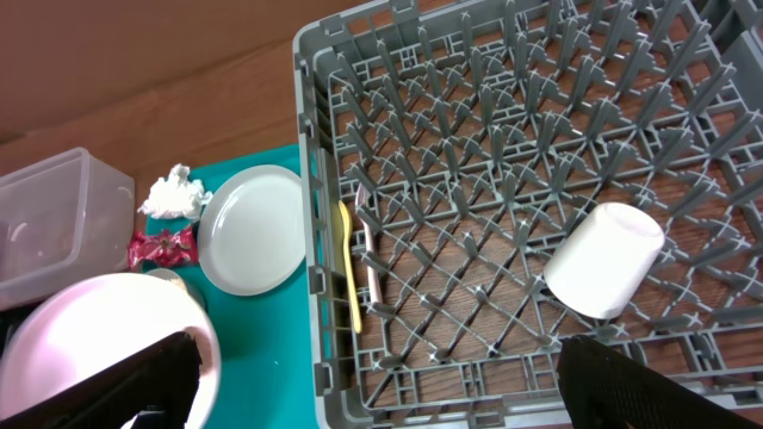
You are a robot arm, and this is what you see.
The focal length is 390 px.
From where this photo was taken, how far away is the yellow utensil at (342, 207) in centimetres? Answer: Roughly 47.8 cm.
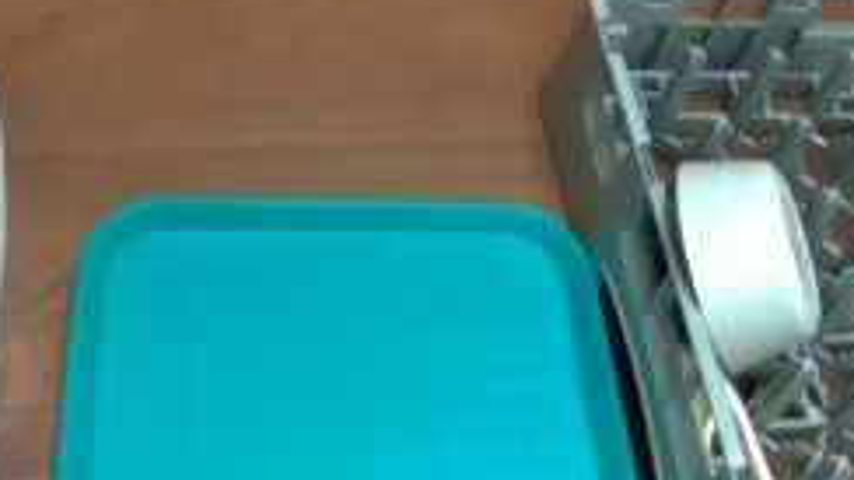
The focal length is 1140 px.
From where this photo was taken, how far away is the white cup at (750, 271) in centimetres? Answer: Roughly 56.8 cm.
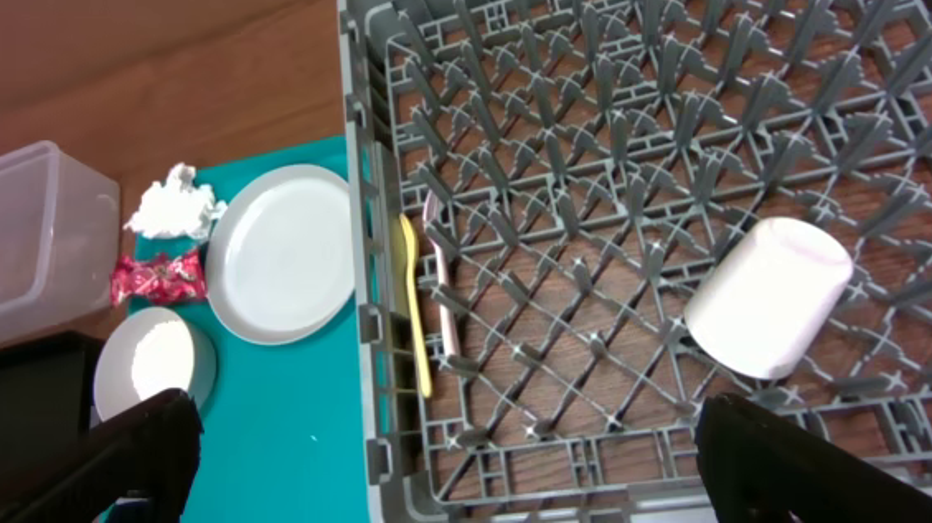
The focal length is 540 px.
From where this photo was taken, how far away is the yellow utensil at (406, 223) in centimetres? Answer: Roughly 47.7 cm.
